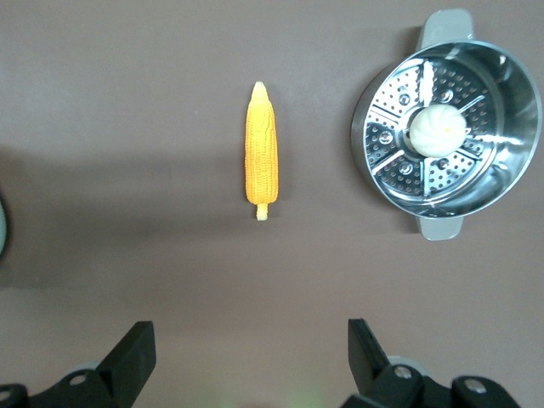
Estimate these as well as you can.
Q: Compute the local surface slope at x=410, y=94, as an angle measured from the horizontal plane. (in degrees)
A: ~1°.
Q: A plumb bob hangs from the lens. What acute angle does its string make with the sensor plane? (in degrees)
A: ~75°.
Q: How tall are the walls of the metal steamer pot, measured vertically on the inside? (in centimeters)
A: ~7.3cm.
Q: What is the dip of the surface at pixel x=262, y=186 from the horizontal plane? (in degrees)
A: ~5°.
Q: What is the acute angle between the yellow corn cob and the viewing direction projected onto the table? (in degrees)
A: ~2°.
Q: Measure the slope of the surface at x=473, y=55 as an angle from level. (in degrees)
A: ~80°.
